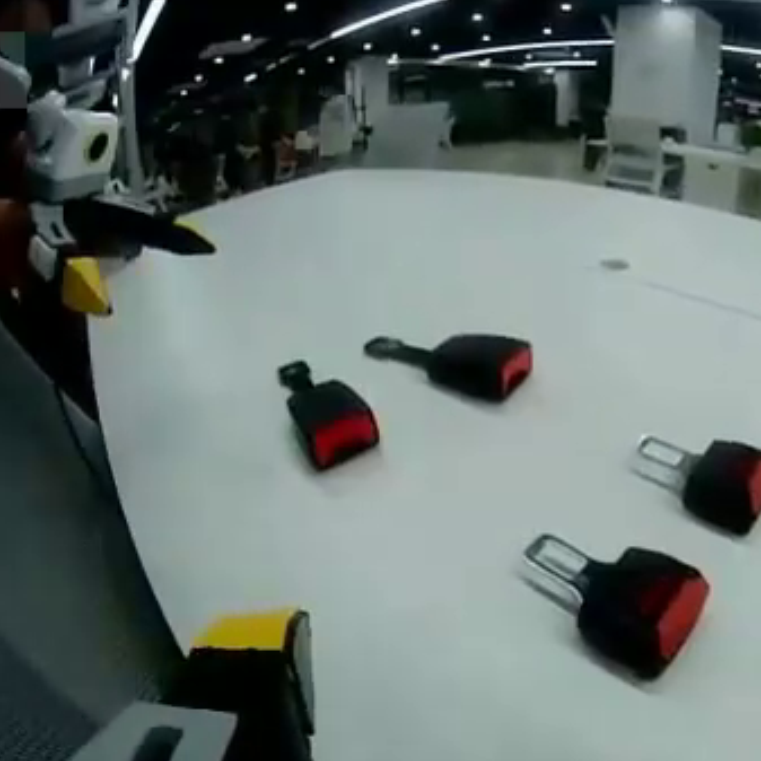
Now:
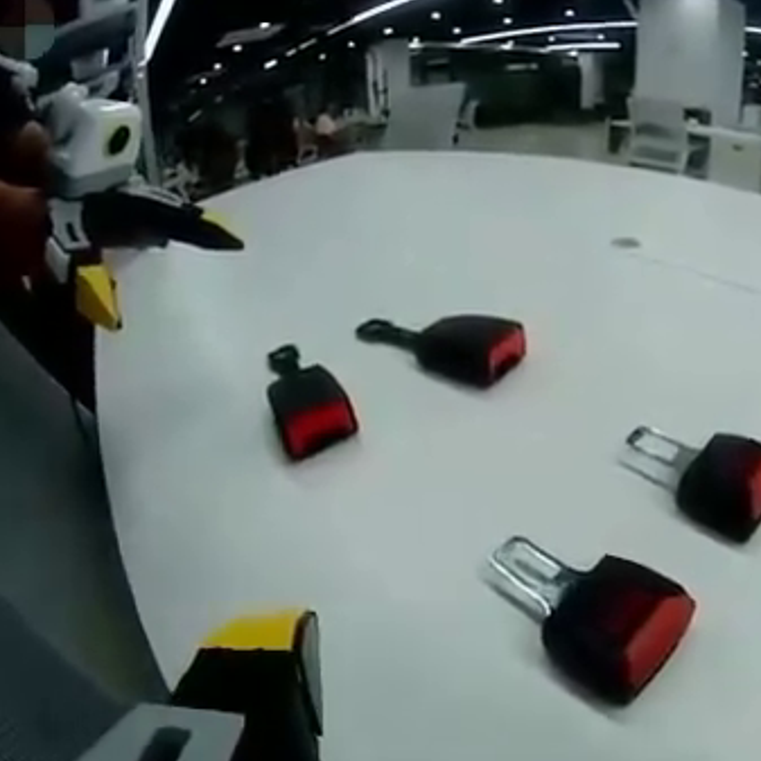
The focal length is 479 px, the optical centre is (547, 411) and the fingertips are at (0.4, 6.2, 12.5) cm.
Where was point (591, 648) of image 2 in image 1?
[626, 627]
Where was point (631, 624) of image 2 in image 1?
[659, 604]
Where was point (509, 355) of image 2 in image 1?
[518, 371]
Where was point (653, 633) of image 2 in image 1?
[678, 612]
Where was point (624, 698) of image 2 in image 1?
[655, 671]
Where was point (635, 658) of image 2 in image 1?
[665, 633]
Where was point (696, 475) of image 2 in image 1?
[700, 477]
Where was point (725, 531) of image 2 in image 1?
[728, 526]
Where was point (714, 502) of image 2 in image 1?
[717, 501]
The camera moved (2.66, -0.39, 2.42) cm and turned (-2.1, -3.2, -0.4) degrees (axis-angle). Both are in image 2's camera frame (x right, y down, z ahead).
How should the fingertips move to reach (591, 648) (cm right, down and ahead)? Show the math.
In image 1: (626, 627)
Lens distortion: significant, but it mostly cancels in the depth
Corrected for the turn = (626, 627) rotated by (2.1, 3.2, 0.4) degrees = (651, 609)
Shift in x = 651 − 591 = 60 px
Pixels from centre = 651 − 547 = 104 px
Depth = (focal length × move right − pixels from centre × move ahead) / shift = (479 × 2.66 − 104 × 2.42) / 60 = (1274.14 − 251.68) / 60 = 1022.46 / 60 = 17.0 cm
Right of the camera ≈ 1.7 cm
Down from the camera ≈ 9.3 cm
Offset = (right, down, depth) − fingertips = (1.7, 9.3, 17.0) − (0.4, 6.2, 12.5) = (1.3, 3.1, 4.5) cm
Between the fingers? no
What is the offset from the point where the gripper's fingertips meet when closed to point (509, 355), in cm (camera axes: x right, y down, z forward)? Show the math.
In image 1: (518, 371)
Lens distortion: small
Corrected for the turn = (518, 371) rotated by (2.1, 3.2, 0.4) degrees = (545, 353)
Shift in x = 545 − 509 = 36 px
Pixels from centre = 545 − 547 = -2 px
Depth = (focal length × move right − pixels from centre × move ahead) / shift = (479 × 2.66 − (-2) × 2.42) / 36 = (1274.14 − (-4.84)) / 36 = 1278.98 / 36 = 35.5 cm
Right of the camera = (x − centre x) × depth / focal length = (509 − 547) × 35.5 / 479 = -2.8 cm
Down from the camera = (y − centre y) × depth / focal length = (355 − 411) × 35.5 / 479 = -4.2 cm
Offset = (right, down, depth) − fingertips = (-2.8, -4.2, 35.5) − (0.4, 6.2, 12.5) = (-3.2, -10.4, 23.0) cm
Between the fingers? no
